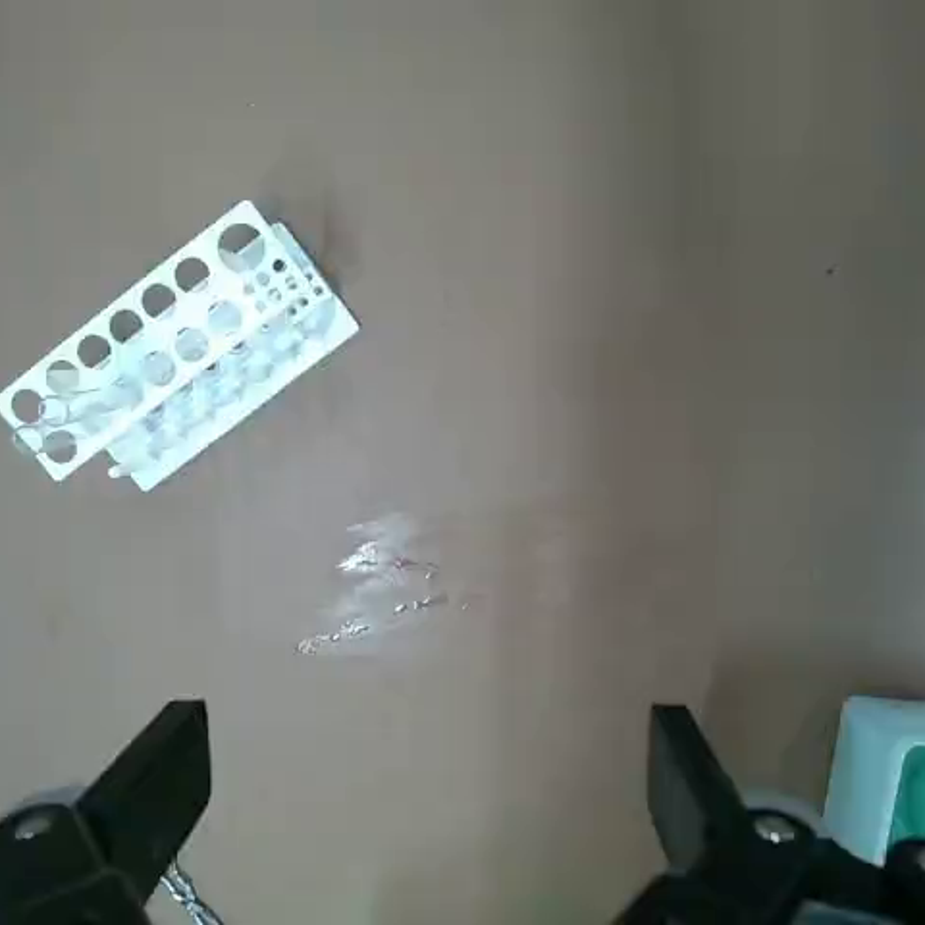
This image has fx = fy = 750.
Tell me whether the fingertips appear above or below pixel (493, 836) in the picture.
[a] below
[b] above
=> b
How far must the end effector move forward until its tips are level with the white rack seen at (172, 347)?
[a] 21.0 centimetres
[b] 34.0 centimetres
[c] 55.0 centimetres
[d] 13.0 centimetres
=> b
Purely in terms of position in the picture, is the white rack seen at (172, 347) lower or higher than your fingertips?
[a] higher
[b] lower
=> a
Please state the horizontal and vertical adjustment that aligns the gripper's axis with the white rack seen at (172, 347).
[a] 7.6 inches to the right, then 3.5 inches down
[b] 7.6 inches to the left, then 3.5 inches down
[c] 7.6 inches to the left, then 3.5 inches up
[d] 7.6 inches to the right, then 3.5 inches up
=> c
